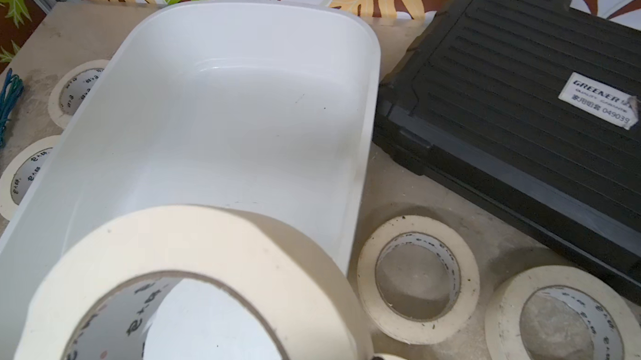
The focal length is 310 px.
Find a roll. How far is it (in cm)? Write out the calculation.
Pixel: (410, 229)
Endpoints: (356, 279), (479, 279)
Apparent span = 479 - 356 = 123 px
True span ≈ 11.5 cm
Depth = focal length · true span / apparent span = 310 · 11.5 / 123 = 29.0 cm
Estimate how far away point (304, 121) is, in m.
0.425
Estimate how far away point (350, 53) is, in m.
0.400
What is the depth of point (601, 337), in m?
0.286
